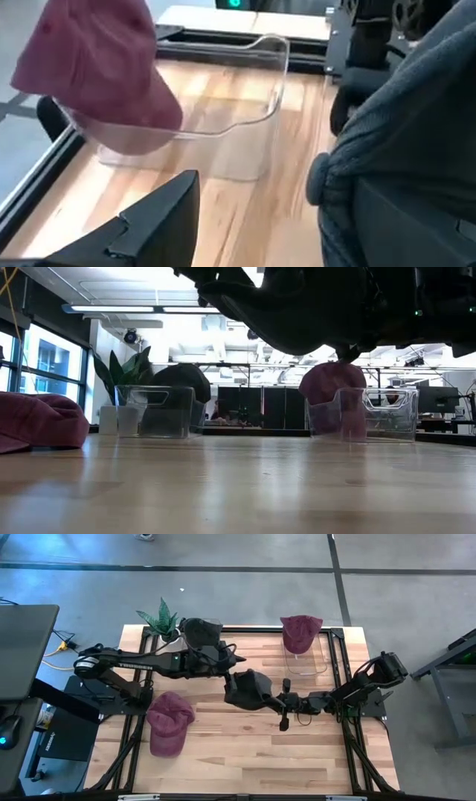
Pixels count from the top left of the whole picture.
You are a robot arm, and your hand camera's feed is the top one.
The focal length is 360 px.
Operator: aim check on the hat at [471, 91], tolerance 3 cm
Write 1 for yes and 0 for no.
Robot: 0
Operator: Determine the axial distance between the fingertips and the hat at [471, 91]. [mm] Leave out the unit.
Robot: 5
